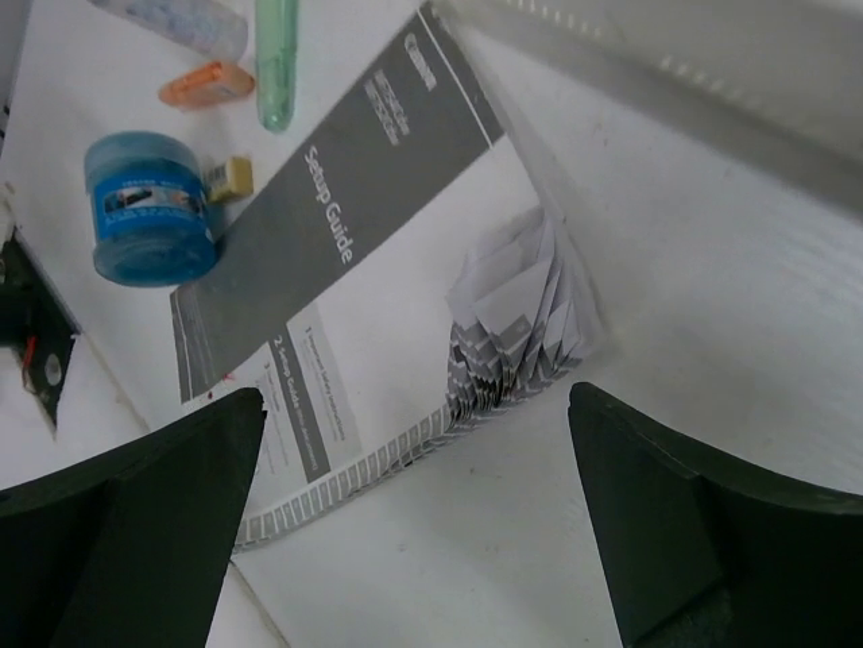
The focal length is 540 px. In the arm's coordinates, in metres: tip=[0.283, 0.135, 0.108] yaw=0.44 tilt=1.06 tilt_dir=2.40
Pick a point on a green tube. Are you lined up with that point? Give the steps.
Green tube: at (277, 46)
Going straight down, the gripper lands at: (484, 390)
Error right in the picture ≈ -0.144 m
Error up in the picture ≈ 0.189 m
Picture right, in the arm's axes = (cos(yaw), sin(yaw)) = (cos(0.44), sin(0.44)) = (0.905, 0.426)
Picture up, in the arm's axes = (-sin(yaw), cos(yaw)) = (-0.426, 0.905)
Move = error right · picture right + error up · picture up = -0.144 · (0.905, 0.426) + 0.189 · (-0.426, 0.905) = (-0.211, 0.110) m
New position = tip + move = (0.283, 0.135) + (-0.211, 0.110) = (0.072, 0.245) m
Distance to move = √((-0.211)² + 0.110²) = 0.238 m
Lined up (within 0.02 m)? 0.238 ≥ 0.02, so no
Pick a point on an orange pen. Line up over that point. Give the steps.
Orange pen: at (220, 81)
Going straight down, the gripper lands at: (484, 390)
Error right in the picture ≈ -0.184 m
Error up in the picture ≈ 0.178 m
Picture right, in the arm's axes = (cos(yaw), sin(yaw)) = (cos(0.44), sin(0.44)) = (0.905, 0.426)
Picture up, in the arm's axes = (-sin(yaw), cos(yaw)) = (-0.426, 0.905)
Move = error right · picture right + error up · picture up = -0.184 · (0.905, 0.426) + 0.178 · (-0.426, 0.905) = (-0.242, 0.083) m
New position = tip + move = (0.283, 0.135) + (-0.242, 0.083) = (0.041, 0.218) m
Distance to move = √((-0.242)² + 0.083²) = 0.256 m
Already lined up (within 0.02 m)? 0.256 ≥ 0.02, so no
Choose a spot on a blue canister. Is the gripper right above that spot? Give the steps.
Blue canister: at (154, 239)
Going straight down, the gripper lands at: (484, 390)
Error right in the picture ≈ -0.200 m
Error up in the picture ≈ 0.081 m
Picture right, in the arm's axes = (cos(yaw), sin(yaw)) = (cos(0.44), sin(0.44)) = (0.905, 0.426)
Picture up, in the arm's axes = (-sin(yaw), cos(yaw)) = (-0.426, 0.905)
Move = error right · picture right + error up · picture up = -0.200 · (0.905, 0.426) + 0.081 · (-0.426, 0.905) = (-0.216, -0.012) m
New position = tip + move = (0.283, 0.135) + (-0.216, -0.012) = (0.067, 0.123) m
Distance to move = √((-0.216)² + (-0.012)²) = 0.216 m
Lined up (within 0.02 m)? 0.216 ≥ 0.02, so no
